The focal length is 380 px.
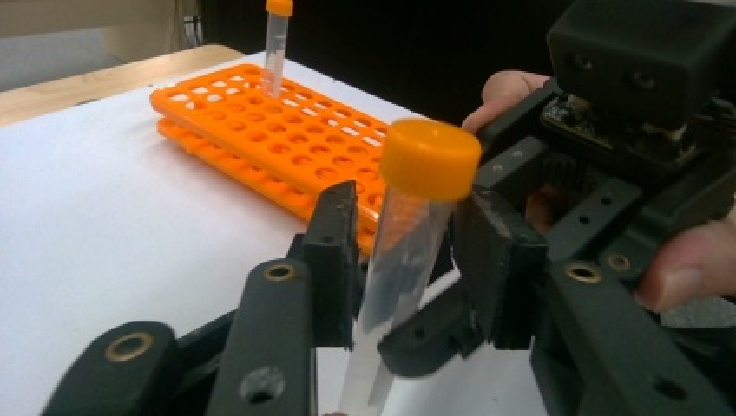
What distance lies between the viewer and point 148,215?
0.276 meters

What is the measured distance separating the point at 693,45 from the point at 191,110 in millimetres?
313

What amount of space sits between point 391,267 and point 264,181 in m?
0.234

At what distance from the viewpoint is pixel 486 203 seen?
0.087 metres

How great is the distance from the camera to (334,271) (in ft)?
0.249

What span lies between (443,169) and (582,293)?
0.106 feet

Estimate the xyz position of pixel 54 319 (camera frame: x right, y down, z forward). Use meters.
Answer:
(-0.172, 0.062, 0.206)

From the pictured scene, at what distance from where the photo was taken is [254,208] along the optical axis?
30.3cm

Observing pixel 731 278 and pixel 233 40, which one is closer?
pixel 731 278

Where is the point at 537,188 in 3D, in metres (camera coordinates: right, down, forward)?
(0.064, -0.008, 0.141)

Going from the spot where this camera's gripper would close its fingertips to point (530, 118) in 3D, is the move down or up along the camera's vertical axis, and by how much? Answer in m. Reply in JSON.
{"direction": "up", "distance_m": 0.036}

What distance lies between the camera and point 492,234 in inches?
3.08

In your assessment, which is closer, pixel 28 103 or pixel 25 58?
pixel 28 103

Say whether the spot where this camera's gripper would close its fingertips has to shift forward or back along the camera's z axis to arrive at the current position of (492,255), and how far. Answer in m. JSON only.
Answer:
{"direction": "back", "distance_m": 0.034}

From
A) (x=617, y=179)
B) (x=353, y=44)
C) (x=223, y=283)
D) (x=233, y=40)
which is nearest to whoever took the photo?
(x=617, y=179)

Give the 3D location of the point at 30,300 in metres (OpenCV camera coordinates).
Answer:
(-0.191, 0.052, 0.211)

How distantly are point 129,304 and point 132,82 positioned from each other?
34.9 centimetres

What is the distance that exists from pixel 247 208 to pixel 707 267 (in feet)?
0.902

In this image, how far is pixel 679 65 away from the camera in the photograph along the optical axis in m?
0.091

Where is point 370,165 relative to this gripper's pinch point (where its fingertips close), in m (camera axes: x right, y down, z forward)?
(-0.007, -0.035, 0.185)

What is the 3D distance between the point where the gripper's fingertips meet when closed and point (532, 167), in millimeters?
56

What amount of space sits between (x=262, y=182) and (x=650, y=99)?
0.254 m

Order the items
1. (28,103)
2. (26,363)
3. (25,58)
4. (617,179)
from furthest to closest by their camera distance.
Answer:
(25,58) → (28,103) → (26,363) → (617,179)

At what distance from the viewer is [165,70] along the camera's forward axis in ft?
1.637

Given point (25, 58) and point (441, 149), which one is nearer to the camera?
point (441, 149)

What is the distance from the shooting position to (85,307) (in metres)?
0.214

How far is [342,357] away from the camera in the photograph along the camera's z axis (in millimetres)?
223
